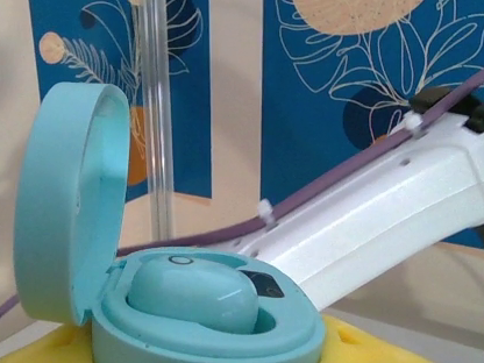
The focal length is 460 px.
Suppose the photo fades out column by column, beginning on the left. Is the lid located at (62, 206) gone before the middle of the picture?
yes

If the lid located at (62, 206) were slid sideways to the farther side edge of the photo, which edge would it reach, right or left?
right

Going from the bottom of the image toward the top, which do you get to later: the lid located at (62, 206) or the pale teal earbud located at (192, 296)?
the lid

